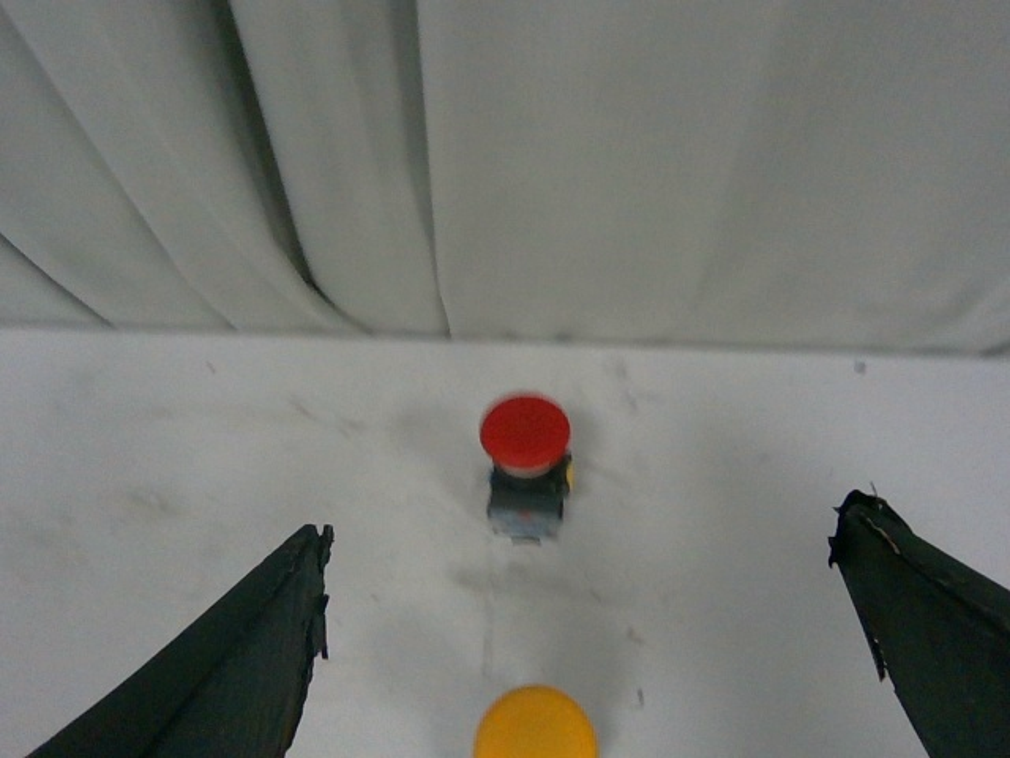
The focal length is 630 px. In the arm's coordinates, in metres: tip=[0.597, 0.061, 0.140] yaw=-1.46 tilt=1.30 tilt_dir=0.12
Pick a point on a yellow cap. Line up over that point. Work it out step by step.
Yellow cap: pixel (534, 722)
Going straight down, the gripper lands at: (549, 750)
Error right in the picture ≈ -0.005 m
Error up in the picture ≈ 0.008 m
Picture right, in the arm's axes = (cos(yaw), sin(yaw)) = (cos(-1.46), sin(-1.46)) = (0.111, -0.994)
Picture up, in the arm's axes = (-sin(yaw), cos(yaw)) = (0.994, 0.111)
Move = error right · picture right + error up · picture up = -0.005 · (0.111, -0.994) + 0.008 · (0.994, 0.111) = (0.007, 0.006) m
Goal = tip + move = (0.597, 0.061) + (0.007, 0.006) = (0.604, 0.067) m
Distance to move = √(0.007² + 0.006²) = 0.009 m
Lined up to begin with (within 0.02 m)? 0.009 < 0.02, so yes
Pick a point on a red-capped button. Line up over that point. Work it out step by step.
Red-capped button: pixel (524, 430)
Going straight down, the gripper lands at: (549, 750)
Error right in the picture ≈ -0.006 m
Error up in the picture ≈ 0.118 m
Picture right, in the arm's axes = (cos(yaw), sin(yaw)) = (cos(-1.46), sin(-1.46)) = (0.111, -0.994)
Picture up, in the arm's axes = (-sin(yaw), cos(yaw)) = (0.994, 0.111)
Move = error right · picture right + error up · picture up = -0.006 · (0.111, -0.994) + 0.118 · (0.994, 0.111) = (0.117, 0.019) m
Goal = tip + move = (0.597, 0.061) + (0.117, 0.019) = (0.714, 0.080) m
Distance to move = √(0.117² + 0.019²) = 0.119 m
Lined up to begin with (within 0.02 m)? 0.119 ≥ 0.02, so no
